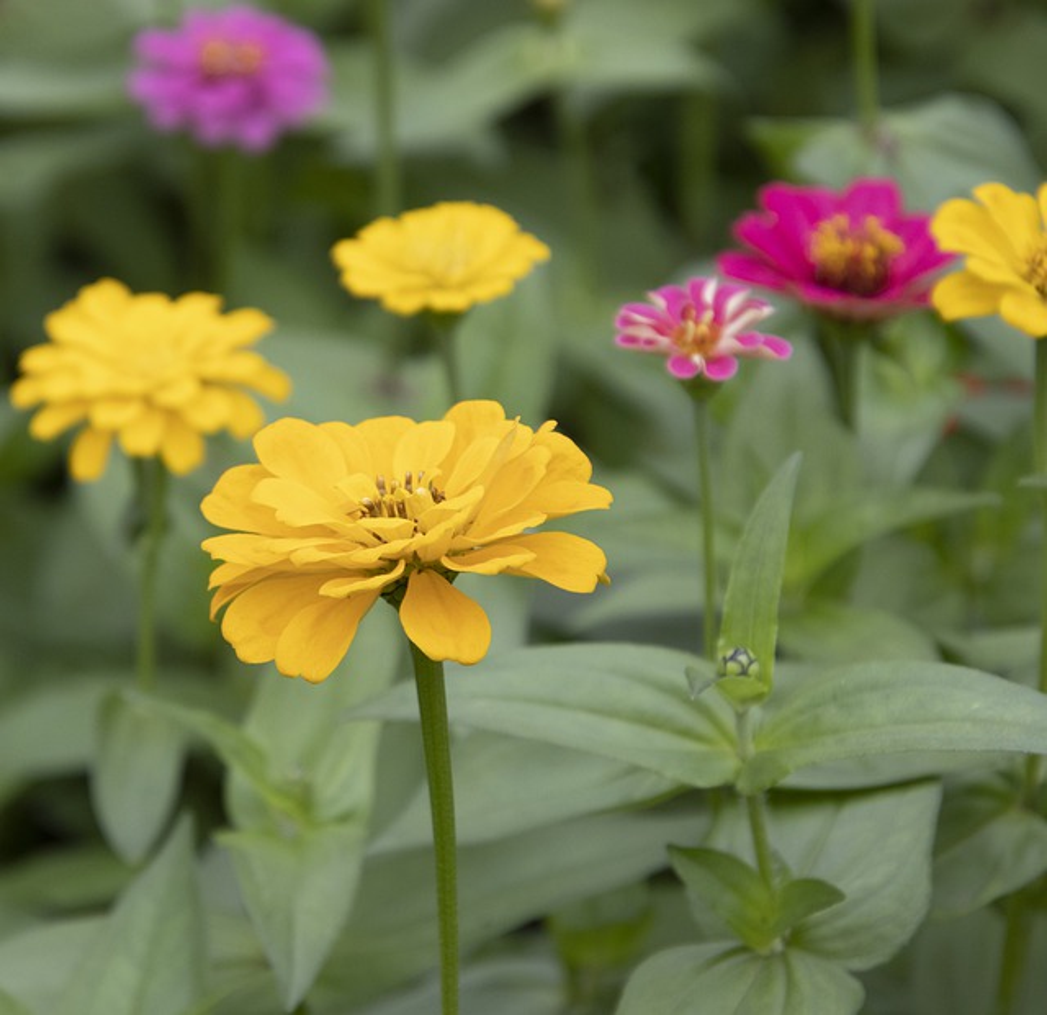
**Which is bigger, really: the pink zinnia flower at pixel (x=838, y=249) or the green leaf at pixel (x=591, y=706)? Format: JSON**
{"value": "green leaf"}

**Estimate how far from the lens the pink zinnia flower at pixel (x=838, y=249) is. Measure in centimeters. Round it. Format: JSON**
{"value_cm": 60}

